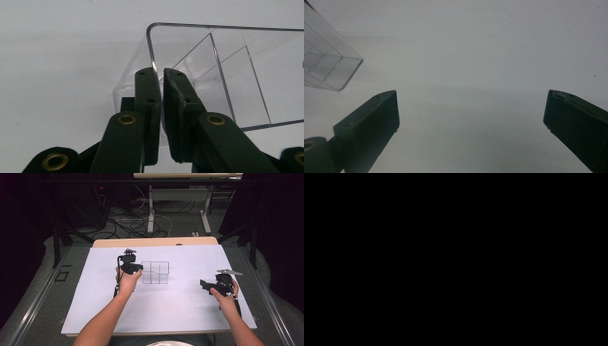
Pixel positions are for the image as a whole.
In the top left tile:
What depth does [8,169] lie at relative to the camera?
0.508 ft

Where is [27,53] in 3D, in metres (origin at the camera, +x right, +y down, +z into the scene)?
(-0.110, -0.029, 0.184)

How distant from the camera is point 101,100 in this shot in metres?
0.194

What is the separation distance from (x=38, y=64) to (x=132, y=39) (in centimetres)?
9.5

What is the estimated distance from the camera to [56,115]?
0.177 metres

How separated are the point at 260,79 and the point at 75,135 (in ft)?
0.726

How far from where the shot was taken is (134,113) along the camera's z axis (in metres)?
0.078

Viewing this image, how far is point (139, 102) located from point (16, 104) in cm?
13.4

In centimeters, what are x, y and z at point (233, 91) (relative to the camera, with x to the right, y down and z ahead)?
(9.2, 0.6, 24.7)

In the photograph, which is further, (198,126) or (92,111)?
(92,111)

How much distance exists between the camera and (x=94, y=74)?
7.85 inches

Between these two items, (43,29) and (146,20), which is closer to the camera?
(43,29)

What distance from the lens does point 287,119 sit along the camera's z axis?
263mm

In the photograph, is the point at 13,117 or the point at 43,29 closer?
the point at 13,117

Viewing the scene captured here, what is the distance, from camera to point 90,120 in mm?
186

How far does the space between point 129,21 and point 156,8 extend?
38 millimetres

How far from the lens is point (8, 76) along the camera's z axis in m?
0.173
